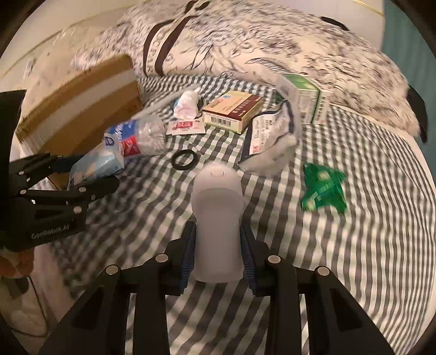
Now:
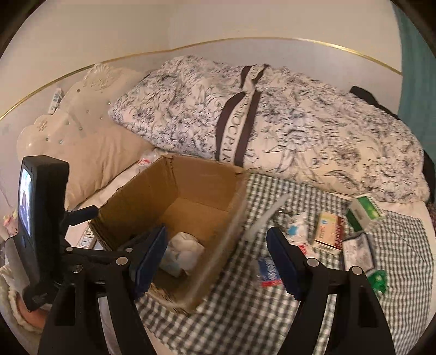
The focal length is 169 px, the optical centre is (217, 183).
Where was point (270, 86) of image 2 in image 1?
[212, 10]
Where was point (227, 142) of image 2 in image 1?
[150, 54]
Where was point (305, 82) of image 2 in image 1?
[252, 4]
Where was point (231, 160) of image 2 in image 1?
[153, 68]
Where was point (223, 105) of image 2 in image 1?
[151, 28]
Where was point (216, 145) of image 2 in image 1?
[143, 60]
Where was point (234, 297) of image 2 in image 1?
hidden
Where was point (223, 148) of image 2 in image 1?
[147, 61]
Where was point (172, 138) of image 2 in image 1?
hidden
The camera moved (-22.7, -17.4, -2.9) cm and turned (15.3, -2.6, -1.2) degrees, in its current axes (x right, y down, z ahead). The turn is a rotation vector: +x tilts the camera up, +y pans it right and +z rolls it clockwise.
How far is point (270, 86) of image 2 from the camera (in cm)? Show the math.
In image 1: (212, 10)
Lens distortion: too large to triangulate
Estimated depth: about 64.4 cm
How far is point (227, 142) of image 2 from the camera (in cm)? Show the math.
In image 1: (150, 54)
Lens distortion: too large to triangulate
Estimated depth: about 54.5 cm
